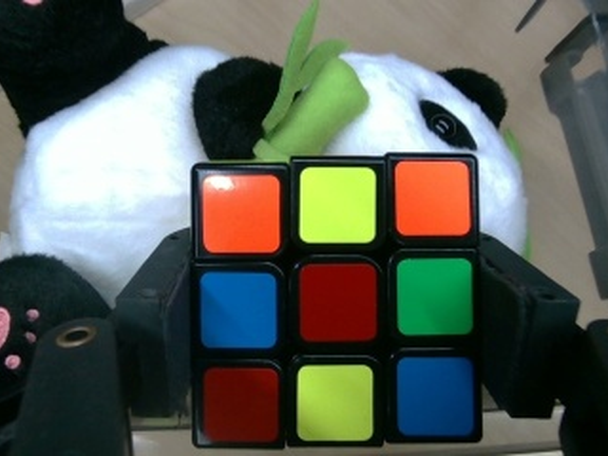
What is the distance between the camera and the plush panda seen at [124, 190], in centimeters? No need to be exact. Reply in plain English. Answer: It's roughly 13 cm from the lens.
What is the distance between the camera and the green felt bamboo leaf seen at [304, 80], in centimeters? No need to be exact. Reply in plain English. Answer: It's roughly 13 cm from the lens.
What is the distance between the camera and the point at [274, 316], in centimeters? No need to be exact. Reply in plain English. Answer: It's roughly 8 cm from the lens.
